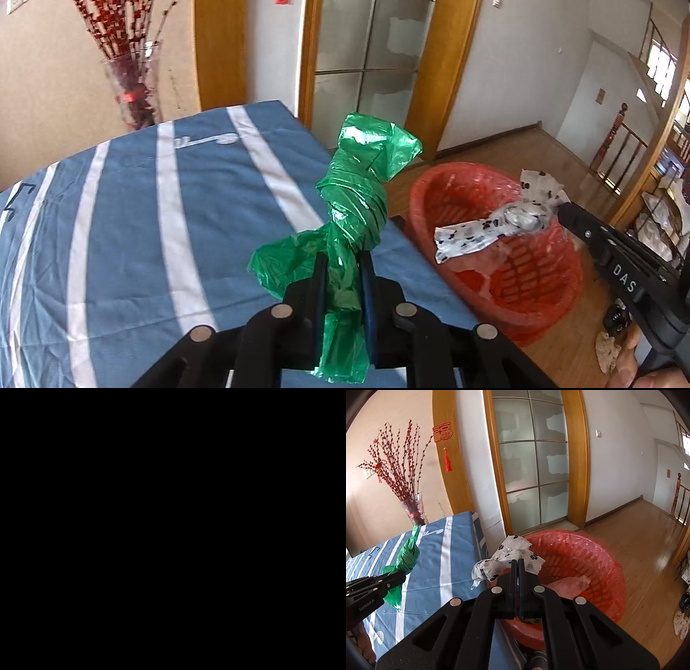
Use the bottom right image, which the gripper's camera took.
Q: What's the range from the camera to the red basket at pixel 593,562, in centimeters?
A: about 30.5 cm
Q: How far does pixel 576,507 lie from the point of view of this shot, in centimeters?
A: about 152.4 cm
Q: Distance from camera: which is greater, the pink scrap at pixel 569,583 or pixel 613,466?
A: pixel 613,466
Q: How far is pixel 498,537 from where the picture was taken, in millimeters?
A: about 1144 mm
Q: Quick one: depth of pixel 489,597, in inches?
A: about 2.7 in
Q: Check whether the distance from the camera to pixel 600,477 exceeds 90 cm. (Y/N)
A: Y
